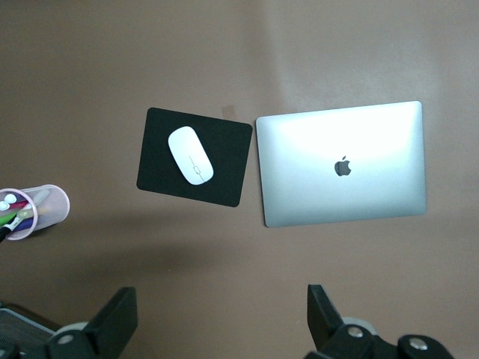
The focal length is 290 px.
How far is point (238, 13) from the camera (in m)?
0.532
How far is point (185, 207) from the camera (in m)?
0.569
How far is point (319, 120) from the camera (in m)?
0.534
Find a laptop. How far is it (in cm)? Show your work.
Pixel: (341, 164)
Endpoints: (261, 172), (424, 157)
Size in pixels = √((424 - 261)² + (172 - 157)²) = 164 px
Actual size ≈ 30.2 cm
Distance from the camera = focal length · actual size / size in pixels = 290 · 30.2 / 164 = 53.4 cm
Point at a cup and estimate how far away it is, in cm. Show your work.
Pixel: (42, 206)
Endpoints: (32, 188), (36, 230)
Size in pixels = √((36 - 32)² + (230 - 188)²) = 42 px
Actual size ≈ 7.5 cm
Distance from the camera = focal length · actual size / size in pixels = 290 · 7.5 / 42 = 51.8 cm
